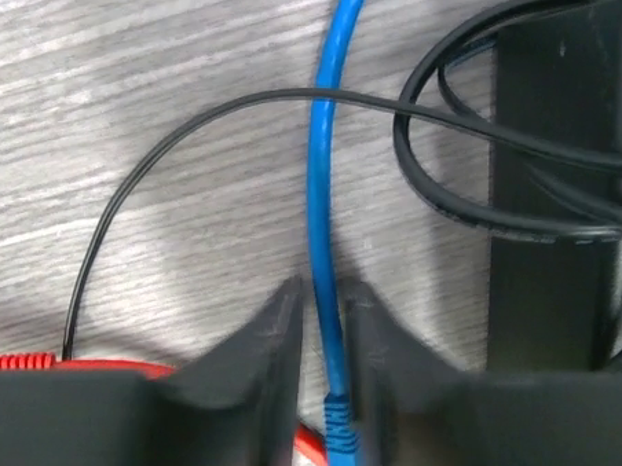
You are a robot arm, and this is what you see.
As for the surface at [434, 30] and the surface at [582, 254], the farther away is the surface at [434, 30].
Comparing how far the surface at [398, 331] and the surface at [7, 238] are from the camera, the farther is the surface at [7, 238].
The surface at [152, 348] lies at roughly six inches from the camera.
